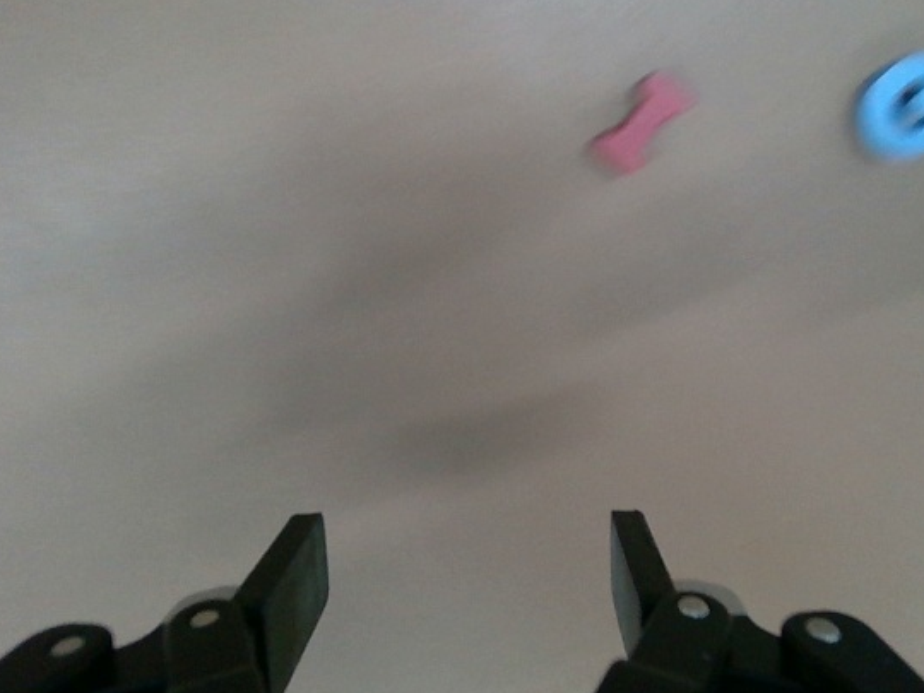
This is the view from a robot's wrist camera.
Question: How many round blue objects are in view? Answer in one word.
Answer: One

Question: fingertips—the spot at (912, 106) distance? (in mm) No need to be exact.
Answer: 200 mm

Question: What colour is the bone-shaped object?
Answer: Pink

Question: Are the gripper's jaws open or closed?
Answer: Open

